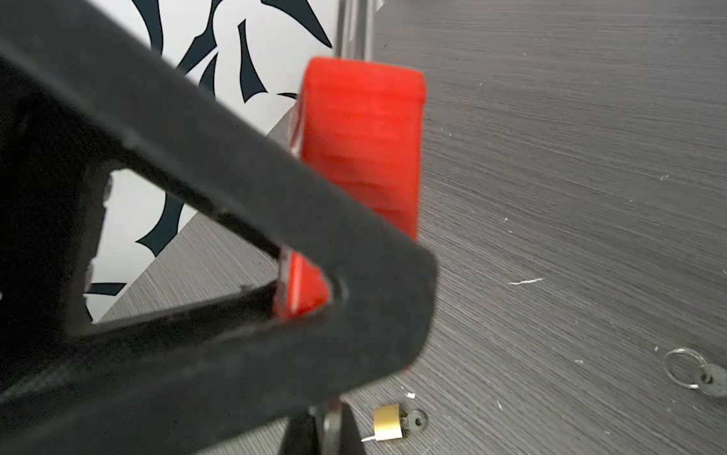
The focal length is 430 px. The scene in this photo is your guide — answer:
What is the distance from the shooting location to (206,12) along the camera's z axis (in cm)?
58.3

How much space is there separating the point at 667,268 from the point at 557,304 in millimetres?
71

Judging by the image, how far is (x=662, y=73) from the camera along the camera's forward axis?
39.6 cm

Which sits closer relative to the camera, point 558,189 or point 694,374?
point 694,374

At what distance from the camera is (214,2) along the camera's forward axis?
584 millimetres

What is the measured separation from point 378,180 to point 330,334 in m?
0.025

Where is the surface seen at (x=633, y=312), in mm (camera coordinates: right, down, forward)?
(172, 49, 307)

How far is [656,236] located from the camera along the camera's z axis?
0.326m

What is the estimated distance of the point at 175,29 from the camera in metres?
0.563

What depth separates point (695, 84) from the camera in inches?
14.81

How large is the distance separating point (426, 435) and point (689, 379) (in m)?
0.158

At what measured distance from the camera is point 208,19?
1.927 ft

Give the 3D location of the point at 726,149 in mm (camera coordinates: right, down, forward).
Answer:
(259, -55, 337)

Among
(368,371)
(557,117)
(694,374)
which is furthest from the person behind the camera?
(557,117)

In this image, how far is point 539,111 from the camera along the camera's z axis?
1.416 feet

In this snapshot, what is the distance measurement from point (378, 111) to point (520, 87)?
438 mm

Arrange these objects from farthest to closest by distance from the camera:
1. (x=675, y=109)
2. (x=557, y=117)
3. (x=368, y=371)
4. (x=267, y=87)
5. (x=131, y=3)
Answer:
1. (x=267, y=87)
2. (x=131, y=3)
3. (x=557, y=117)
4. (x=675, y=109)
5. (x=368, y=371)

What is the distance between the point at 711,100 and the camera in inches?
14.31

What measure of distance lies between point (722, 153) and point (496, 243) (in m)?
0.167

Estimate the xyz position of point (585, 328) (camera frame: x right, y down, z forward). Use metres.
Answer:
(0.145, 0.061, 0.313)

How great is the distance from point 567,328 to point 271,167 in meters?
0.311

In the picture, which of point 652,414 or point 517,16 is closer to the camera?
point 652,414
